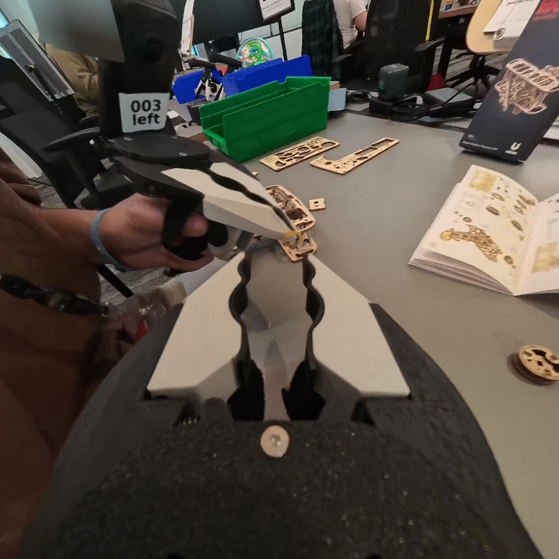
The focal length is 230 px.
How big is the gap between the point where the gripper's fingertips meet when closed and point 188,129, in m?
0.94

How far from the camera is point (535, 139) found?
320 mm

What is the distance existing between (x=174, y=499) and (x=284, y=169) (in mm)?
535

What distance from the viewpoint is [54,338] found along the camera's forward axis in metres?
0.19

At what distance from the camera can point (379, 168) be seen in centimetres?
42.3

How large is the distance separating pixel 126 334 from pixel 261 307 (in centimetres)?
15.6

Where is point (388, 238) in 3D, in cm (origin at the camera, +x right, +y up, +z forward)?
(13.8, 5.2, 29.6)

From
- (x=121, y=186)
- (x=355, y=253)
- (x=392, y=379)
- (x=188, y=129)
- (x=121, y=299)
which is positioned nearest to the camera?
(x=392, y=379)

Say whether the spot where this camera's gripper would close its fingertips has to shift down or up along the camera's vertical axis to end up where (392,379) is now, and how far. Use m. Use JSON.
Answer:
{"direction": "down", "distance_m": 0.043}

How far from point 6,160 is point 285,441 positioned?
0.38 m

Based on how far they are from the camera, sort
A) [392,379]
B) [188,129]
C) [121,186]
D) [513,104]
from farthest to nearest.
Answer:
1. [121,186]
2. [188,129]
3. [513,104]
4. [392,379]

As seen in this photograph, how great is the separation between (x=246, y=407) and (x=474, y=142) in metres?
0.51

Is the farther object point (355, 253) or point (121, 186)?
point (121, 186)

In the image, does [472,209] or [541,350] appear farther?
[472,209]

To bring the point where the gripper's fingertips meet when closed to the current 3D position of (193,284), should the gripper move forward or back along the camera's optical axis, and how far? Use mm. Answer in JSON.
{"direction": "forward", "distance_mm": 155}

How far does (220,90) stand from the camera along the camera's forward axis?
1.02 metres

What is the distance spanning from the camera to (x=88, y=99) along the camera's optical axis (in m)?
1.49

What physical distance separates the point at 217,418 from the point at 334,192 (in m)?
0.40

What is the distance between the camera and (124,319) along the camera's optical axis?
28.0 centimetres

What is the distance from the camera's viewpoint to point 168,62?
0.546 ft

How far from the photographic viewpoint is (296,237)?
156mm

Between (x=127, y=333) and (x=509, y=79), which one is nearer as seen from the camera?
(x=127, y=333)

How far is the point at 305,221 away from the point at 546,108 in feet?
1.17

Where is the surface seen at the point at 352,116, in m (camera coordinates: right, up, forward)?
(0.200, 0.448, 0.646)

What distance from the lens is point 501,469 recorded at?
0.14 metres

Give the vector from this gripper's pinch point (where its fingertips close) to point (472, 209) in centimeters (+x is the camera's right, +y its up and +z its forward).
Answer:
(21.1, 6.1, 10.4)

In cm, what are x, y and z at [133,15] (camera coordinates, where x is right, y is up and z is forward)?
(-8.4, 15.2, 13.5)
